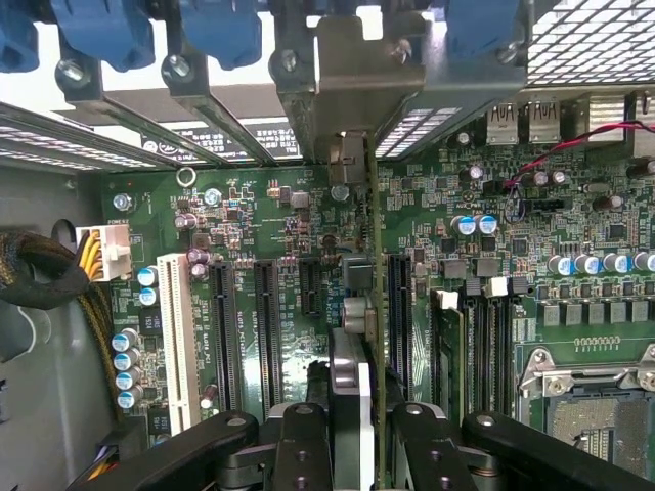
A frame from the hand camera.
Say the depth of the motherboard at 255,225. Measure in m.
0.186 meters
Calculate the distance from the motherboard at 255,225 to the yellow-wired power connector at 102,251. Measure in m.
0.064 meters
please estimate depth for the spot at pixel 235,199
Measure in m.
0.185 meters
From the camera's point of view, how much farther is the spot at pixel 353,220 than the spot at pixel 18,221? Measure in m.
0.042 meters
